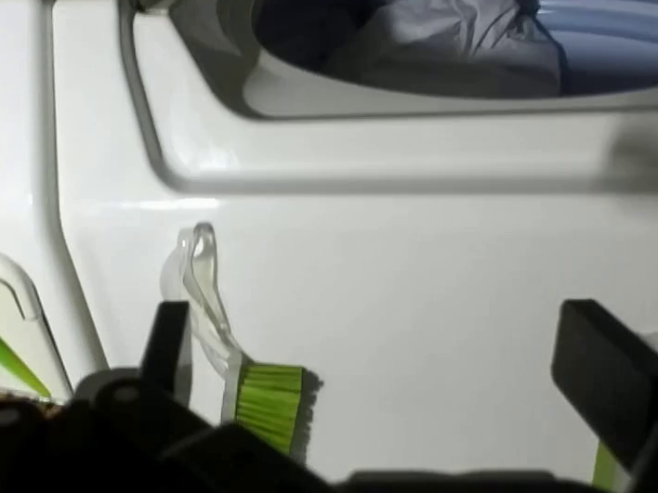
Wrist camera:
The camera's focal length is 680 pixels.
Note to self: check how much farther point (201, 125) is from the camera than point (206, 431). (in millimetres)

377 millimetres

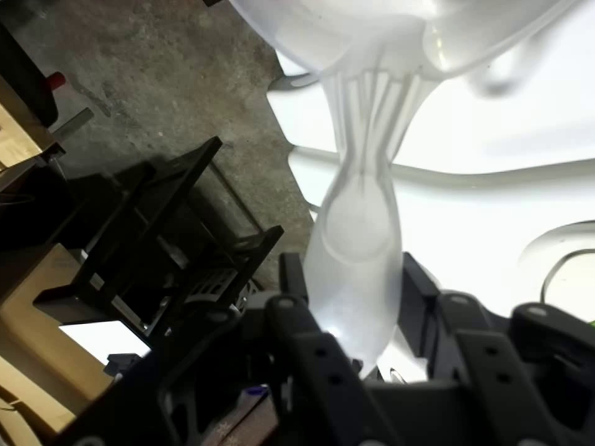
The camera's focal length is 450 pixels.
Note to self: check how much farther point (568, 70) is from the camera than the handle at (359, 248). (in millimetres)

67 millimetres

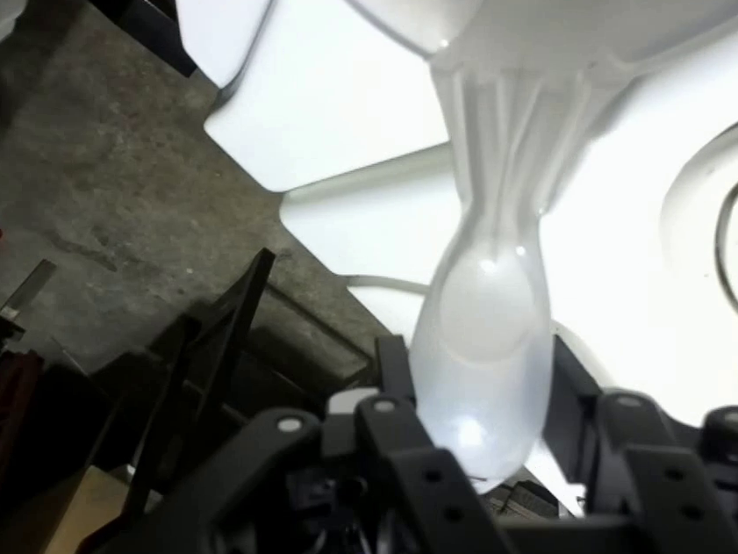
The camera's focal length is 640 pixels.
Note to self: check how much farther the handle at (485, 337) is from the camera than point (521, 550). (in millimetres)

68 millimetres

